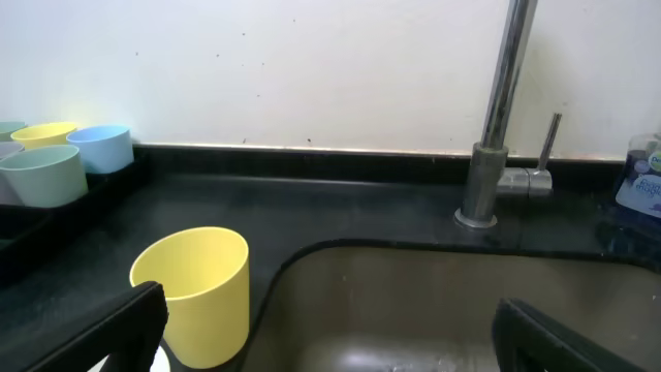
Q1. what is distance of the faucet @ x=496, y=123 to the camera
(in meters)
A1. about 0.357 meters

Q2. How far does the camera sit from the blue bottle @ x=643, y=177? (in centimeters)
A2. about 38.7 centimeters

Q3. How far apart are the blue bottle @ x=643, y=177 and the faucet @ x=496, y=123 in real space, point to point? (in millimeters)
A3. about 196 millimeters

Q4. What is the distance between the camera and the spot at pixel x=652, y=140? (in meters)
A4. about 0.396 meters

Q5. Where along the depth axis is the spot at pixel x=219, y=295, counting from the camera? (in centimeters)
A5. about 21.7 centimeters

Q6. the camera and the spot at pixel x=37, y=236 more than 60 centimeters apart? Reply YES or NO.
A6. NO

